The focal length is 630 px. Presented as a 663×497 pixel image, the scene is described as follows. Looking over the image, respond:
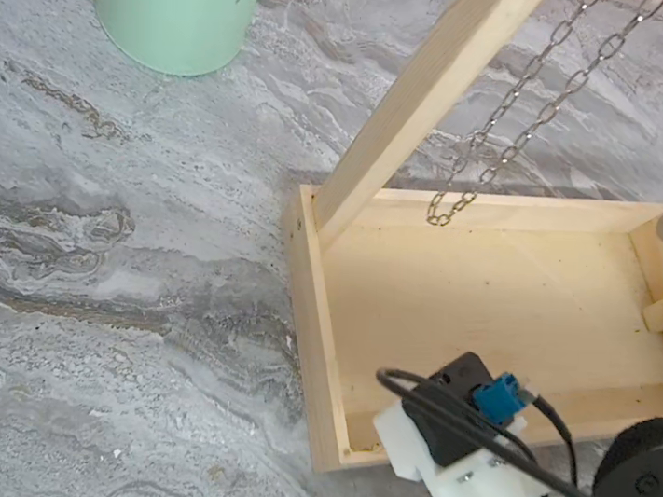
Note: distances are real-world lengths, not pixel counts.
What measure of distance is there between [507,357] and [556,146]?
18.8cm

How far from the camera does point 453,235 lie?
43.9 cm

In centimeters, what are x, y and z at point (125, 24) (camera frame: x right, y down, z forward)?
(-13.1, -13.2, 38.1)

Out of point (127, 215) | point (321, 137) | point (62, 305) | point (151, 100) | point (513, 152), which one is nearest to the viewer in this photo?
point (62, 305)

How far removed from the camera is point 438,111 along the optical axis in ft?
0.866

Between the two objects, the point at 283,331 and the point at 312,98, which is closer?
the point at 283,331

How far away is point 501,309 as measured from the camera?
0.431 meters

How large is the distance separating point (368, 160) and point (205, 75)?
0.559 feet

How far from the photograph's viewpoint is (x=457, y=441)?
236 mm

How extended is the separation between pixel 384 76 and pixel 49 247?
271mm

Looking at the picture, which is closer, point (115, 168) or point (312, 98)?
point (115, 168)

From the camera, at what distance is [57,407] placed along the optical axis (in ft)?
1.010

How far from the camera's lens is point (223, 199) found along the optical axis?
38.7cm

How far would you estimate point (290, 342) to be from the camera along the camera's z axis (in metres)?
0.368

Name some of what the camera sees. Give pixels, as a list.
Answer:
- separate link chain (578, 79)

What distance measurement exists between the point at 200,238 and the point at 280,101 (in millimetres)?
117

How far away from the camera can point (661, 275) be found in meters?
0.479

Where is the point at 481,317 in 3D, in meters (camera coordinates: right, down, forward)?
(0.097, 0.042, 0.422)
